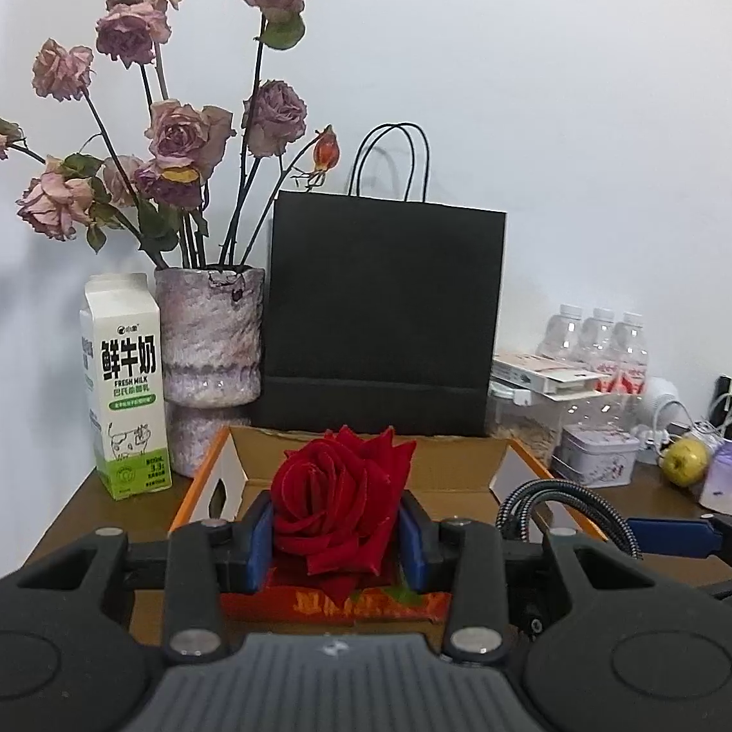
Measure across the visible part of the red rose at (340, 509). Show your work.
Physical size ~ 3.6 cm
Opposite edges: (271, 492), (394, 523)
Size in the image = sqrt((394 - 271)**2 + (523 - 492)**2) = 127 px
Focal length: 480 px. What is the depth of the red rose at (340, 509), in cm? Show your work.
Depth = focal length * physical size / size in the image = 480 * 3.6 / 127 = 13.6 cm
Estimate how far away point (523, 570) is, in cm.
9.4
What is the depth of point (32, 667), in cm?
4.5
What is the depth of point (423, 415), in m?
0.533
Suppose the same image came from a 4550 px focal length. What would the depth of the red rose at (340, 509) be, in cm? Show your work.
Depth = focal length * physical size / size in the image = 4550 * 3.6 / 127 = 129.0 cm
